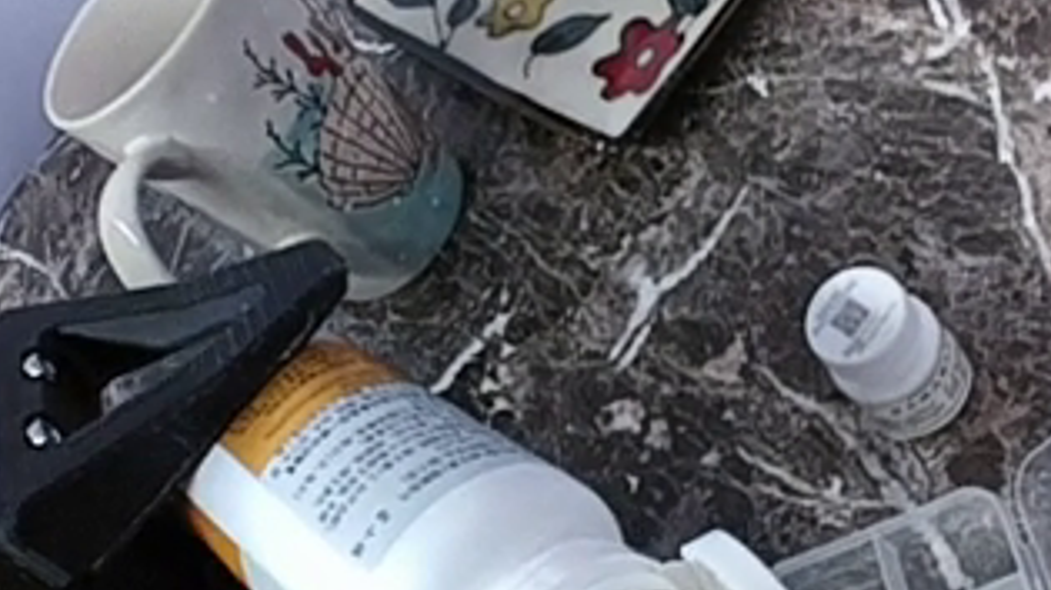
### If I'm looking into the lens and want the small white-capped bottle at (879,338) moved next to the white labelled pill bottle at (442,565), do I move it to my left or right?
Right.

### To bring the camera into contact with one of the white labelled pill bottle at (442,565) or the small white-capped bottle at (879,338), which needs less travel?
The white labelled pill bottle.

### Is the small white-capped bottle at (879,338) closer to the right or left edge of the photo?
Right.

